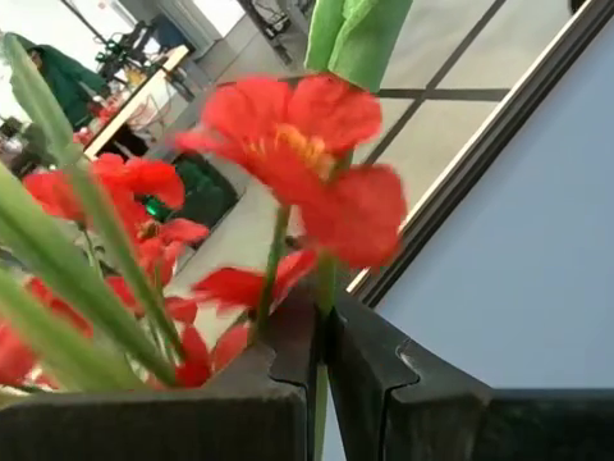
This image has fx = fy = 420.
Question: For the surface at [248, 197] and the surface at [493, 264], whose distance to the camera is larger?
Answer: surface at [248, 197]

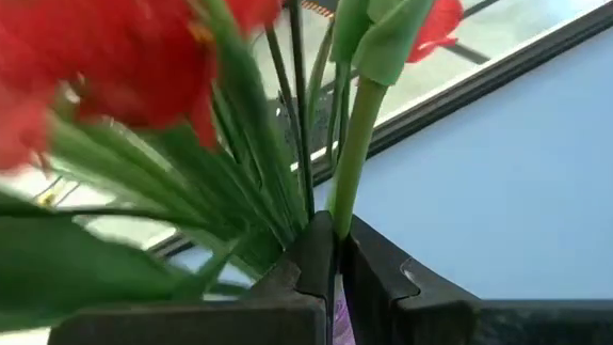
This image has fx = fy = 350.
Question: For the surface at [249, 314] and the surface at [381, 134], whose distance to the camera is larger?
Answer: surface at [381, 134]

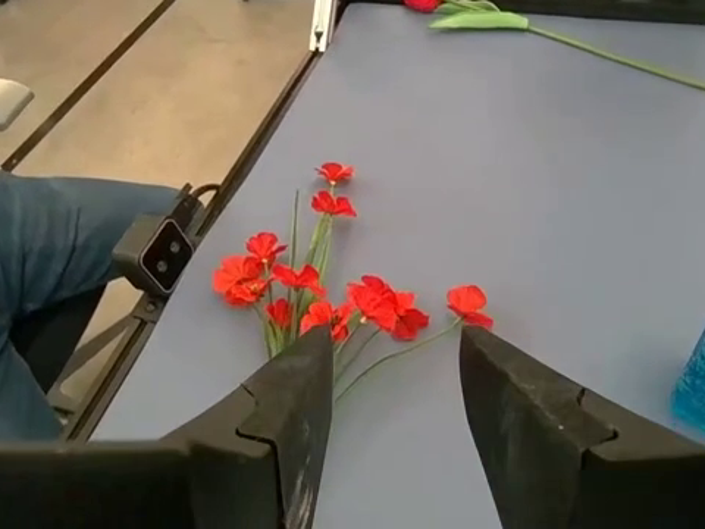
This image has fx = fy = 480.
Question: For the surface at [501, 94] and the surface at [3, 234], whose distance to the camera is larger?
Answer: surface at [3, 234]

